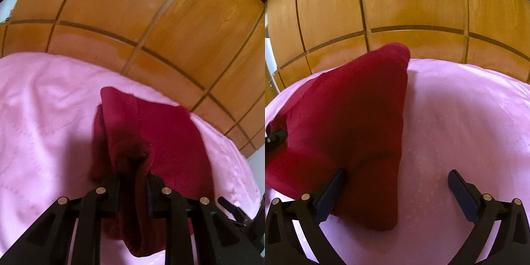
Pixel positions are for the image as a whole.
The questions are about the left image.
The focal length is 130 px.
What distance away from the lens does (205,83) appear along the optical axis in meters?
0.475

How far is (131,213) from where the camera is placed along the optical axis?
87 mm

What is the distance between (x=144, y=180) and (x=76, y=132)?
0.141 m

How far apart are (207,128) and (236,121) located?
371 millimetres

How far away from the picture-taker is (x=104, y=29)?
323mm

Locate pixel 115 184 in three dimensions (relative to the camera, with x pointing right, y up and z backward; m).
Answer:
(-0.012, -0.036, -0.082)

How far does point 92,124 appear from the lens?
214 mm

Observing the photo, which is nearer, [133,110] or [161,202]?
[161,202]

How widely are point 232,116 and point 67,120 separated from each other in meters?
0.839

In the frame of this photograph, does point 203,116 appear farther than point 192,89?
Yes

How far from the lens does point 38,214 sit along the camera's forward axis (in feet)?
0.267

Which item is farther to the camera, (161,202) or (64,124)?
(64,124)

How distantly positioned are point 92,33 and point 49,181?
463 millimetres

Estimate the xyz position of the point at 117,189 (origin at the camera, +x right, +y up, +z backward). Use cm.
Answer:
(-1.0, -3.8, -7.7)

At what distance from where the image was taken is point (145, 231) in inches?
2.89

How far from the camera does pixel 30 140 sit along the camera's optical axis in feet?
0.415

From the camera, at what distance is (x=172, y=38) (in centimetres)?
34.9
